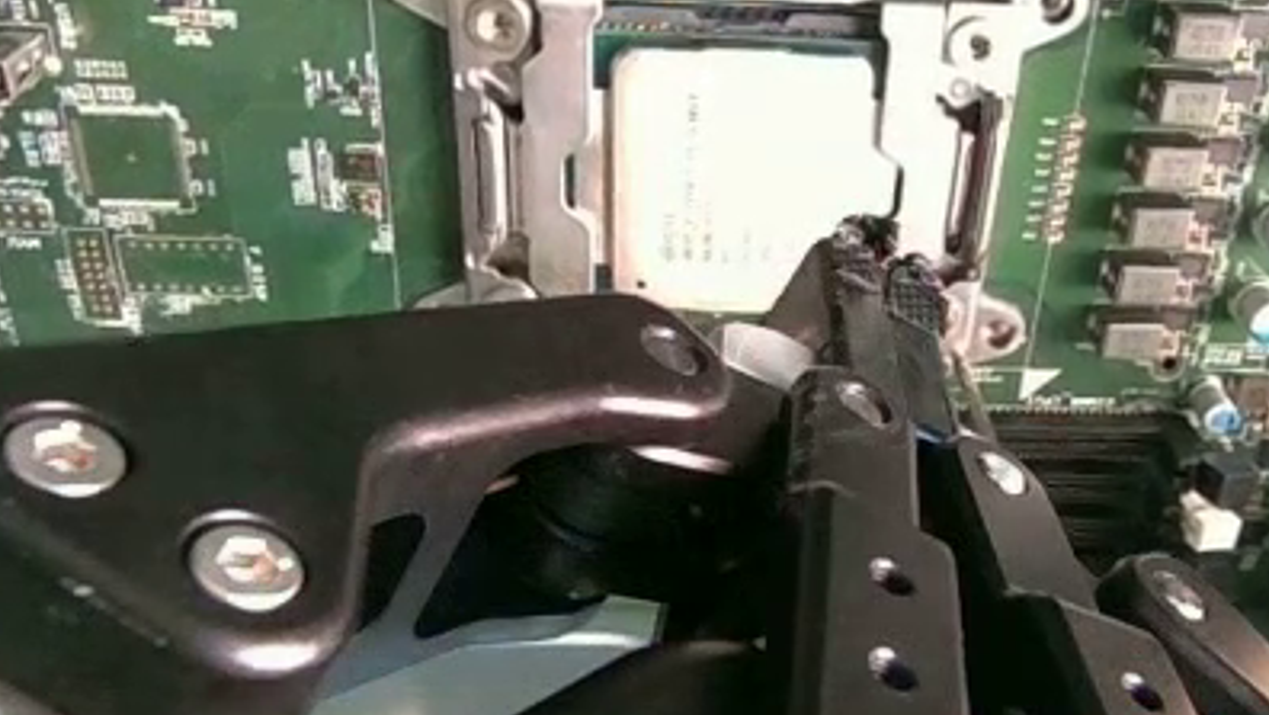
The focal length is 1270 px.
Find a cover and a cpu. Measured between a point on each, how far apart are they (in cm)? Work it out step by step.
Cover: at (530, 110), depth ~ 18.5 cm
Cpu: at (716, 177), depth ~ 19.2 cm
Offset across the image ~ 2.8 cm
Depth offset = 19.2 - 18.5 = 0.7 cm
Straight-line distance = sqrt(offset across the image**2 + depth offset**2) = sqrt(2.8**2 + 0.7**2) = 2.9 cm
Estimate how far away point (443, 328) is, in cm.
10.4
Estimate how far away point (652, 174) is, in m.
0.191
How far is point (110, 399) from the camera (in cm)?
8.0
